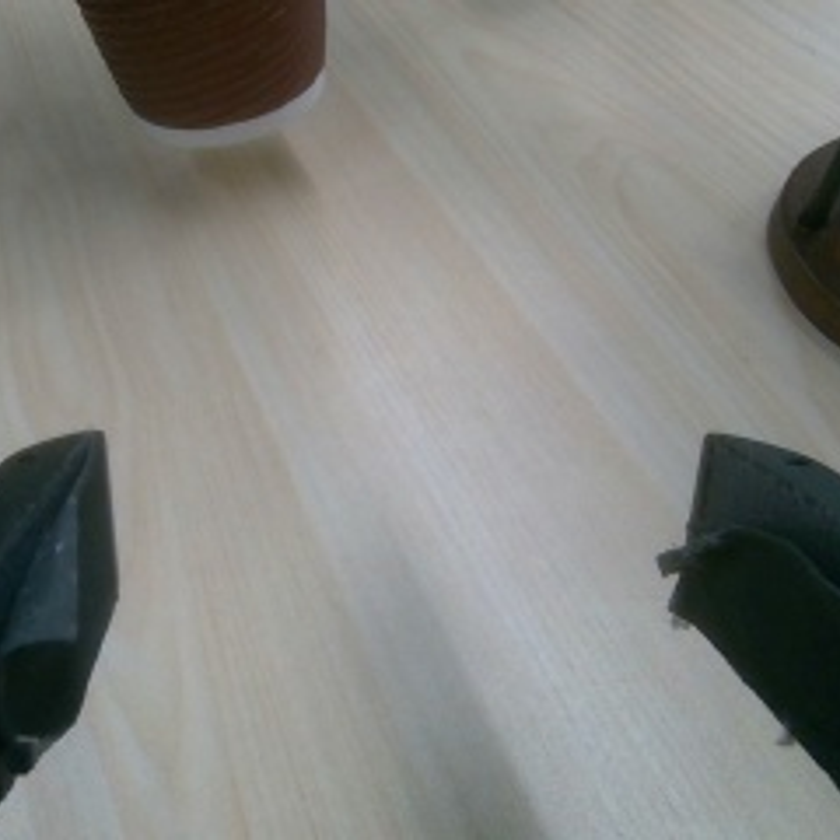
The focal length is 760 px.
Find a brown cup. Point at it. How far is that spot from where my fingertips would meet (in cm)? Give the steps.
Where the fingertips would meet: at (387, 478), depth ~ 11.2 cm
Brown cup: at (211, 61), depth ~ 20.7 cm
Forward = object depth - fingertip depth = 20.7 - 11.2 = 9.5 cm
Right of the fingertips ~ -4.0 cm
Down from the fingertips ~ -10.7 cm
Distance = sqrt(forward**2 + right**2 + down**2) = sqrt(9.5**2 + (-4.0)**2 + (-10.7)**2) = 14.9 cm
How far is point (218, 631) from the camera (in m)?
0.172
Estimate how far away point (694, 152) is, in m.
0.258
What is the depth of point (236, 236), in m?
0.245
